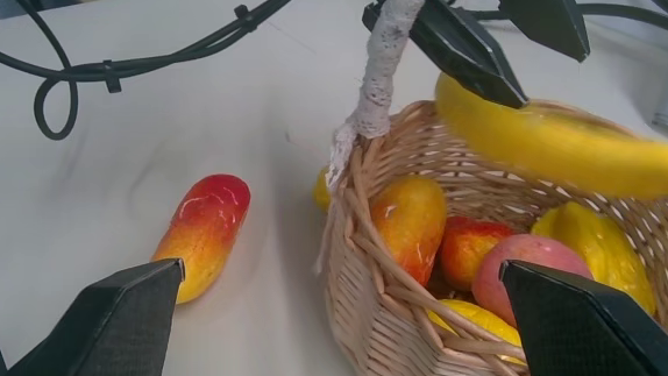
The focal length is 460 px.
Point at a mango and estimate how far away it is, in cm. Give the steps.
Location: (212, 212)
Edge pixels: (171, 222), (229, 251)
Span in pixels = sqrt((229 - 171)^2 + (251 - 222)^2) = 65 px
Real span: about 4.0 cm
Distance = focal length * real span / span in pixels = 460 * 4.0 / 65 = 28.3 cm
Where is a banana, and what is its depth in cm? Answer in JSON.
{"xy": [538, 141], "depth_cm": 22.0}
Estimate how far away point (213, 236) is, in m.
0.28
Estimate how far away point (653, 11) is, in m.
0.55
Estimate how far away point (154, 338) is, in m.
0.08
